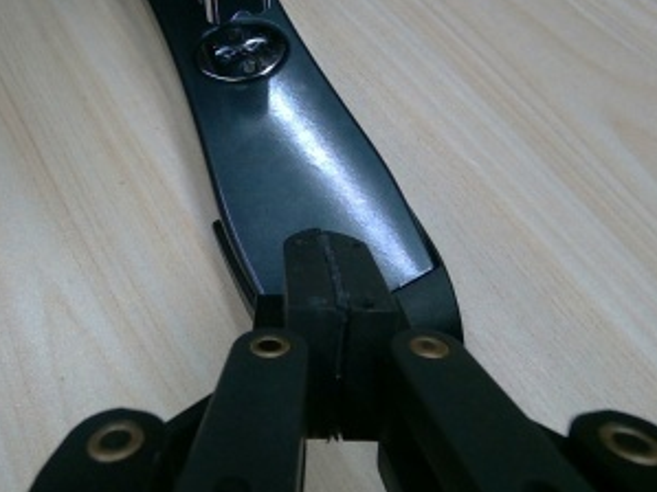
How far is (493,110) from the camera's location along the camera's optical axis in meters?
0.162

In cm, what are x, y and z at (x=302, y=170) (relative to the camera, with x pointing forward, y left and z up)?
(12.5, 0.7, 2.0)

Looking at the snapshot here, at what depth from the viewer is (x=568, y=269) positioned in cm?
14.2

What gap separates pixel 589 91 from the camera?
0.557ft

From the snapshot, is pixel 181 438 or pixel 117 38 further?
pixel 117 38

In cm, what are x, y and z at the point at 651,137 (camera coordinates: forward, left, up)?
(16.5, -10.3, 3.5)

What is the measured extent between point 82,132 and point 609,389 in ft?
0.540

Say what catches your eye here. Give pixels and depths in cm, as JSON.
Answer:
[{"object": "cross-head screw", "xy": [240, 47], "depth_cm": 13.8}]

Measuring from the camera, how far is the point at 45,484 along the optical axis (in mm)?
49

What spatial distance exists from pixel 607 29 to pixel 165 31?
0.156 metres

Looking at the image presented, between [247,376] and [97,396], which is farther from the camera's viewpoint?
[97,396]

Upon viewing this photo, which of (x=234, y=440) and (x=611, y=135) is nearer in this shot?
(x=234, y=440)

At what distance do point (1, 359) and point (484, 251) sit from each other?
13.3 centimetres

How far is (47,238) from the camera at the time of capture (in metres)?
0.126

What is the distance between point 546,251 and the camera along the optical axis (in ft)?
0.471

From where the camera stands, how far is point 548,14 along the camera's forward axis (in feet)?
0.600

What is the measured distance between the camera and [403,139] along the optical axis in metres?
0.153

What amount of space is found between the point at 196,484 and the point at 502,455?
1.27 inches
